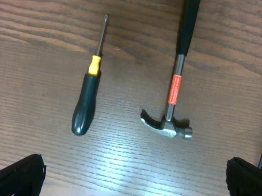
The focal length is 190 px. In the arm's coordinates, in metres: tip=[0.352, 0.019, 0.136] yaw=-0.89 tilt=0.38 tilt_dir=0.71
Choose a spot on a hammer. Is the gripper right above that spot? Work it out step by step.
Hammer: pixel (172, 105)
Going straight down, the gripper lands at: (136, 118)
Gap right in the picture ≈ 0.044 m
Gap up in the picture ≈ 0.017 m
Picture right, in the arm's axes = (cos(yaw), sin(yaw)) = (cos(-0.89), sin(-0.89)) = (0.629, -0.777)
Picture up, in the arm's axes = (-sin(yaw), cos(yaw)) = (0.777, 0.629)
Move = gap right × picture right + gap up × picture up = 0.044 × (0.629, -0.777) + 0.017 × (0.777, 0.629) = (0.041, -0.023) m
Target = tip + move = (0.352, 0.019) + (0.041, -0.023) = (0.393, -0.004) m
Distance to move = √(0.041² + (-0.023)²) = 0.047 m
Lined up (within 0.02 m)? 0.047 ≥ 0.02, so no
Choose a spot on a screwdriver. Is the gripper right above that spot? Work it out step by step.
Screwdriver: pixel (89, 91)
Going straight down, the gripper lands at: (136, 118)
Gap right in the picture ≈ -0.057 m
Gap up in the picture ≈ 0.035 m
Picture right, in the arm's axes = (cos(yaw), sin(yaw)) = (cos(-0.89), sin(-0.89)) = (0.629, -0.777)
Picture up, in the arm's axes = (-sin(yaw), cos(yaw)) = (0.777, 0.629)
Move = gap right × picture right + gap up × picture up = -0.057 × (0.629, -0.777) + 0.035 × (0.777, 0.629) = (-0.009, 0.066) m
Target = tip + move = (0.352, 0.019) + (-0.009, 0.066) = (0.343, 0.085) m
Distance to move = √((-0.009)² + 0.066²) = 0.067 m
Lined up (within 0.02 m)? 0.067 ≥ 0.02, so no
